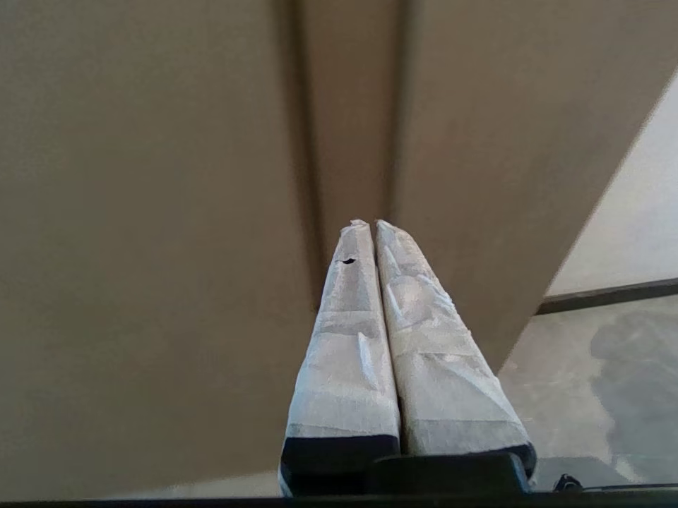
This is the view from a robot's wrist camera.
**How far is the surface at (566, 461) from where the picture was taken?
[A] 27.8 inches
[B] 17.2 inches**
A

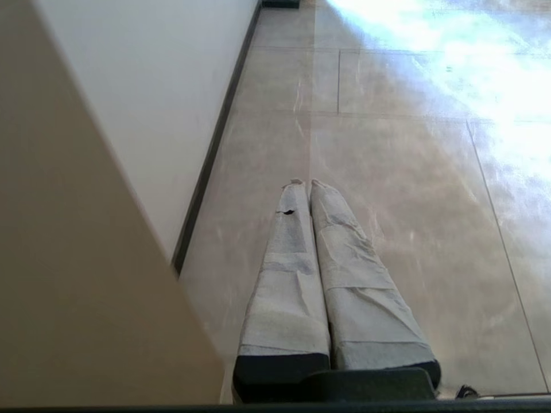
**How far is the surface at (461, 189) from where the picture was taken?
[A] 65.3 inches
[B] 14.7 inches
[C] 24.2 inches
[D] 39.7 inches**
D

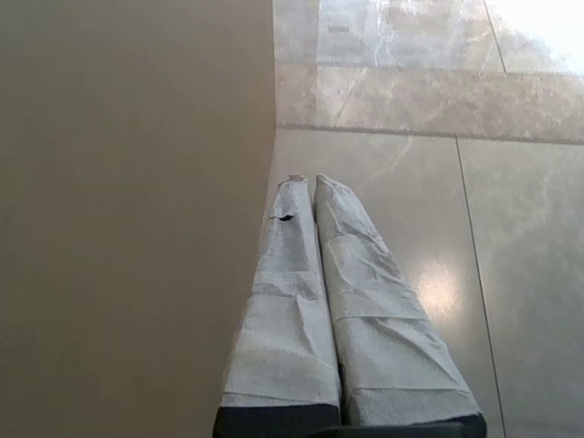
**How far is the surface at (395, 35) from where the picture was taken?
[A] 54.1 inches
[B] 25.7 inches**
A

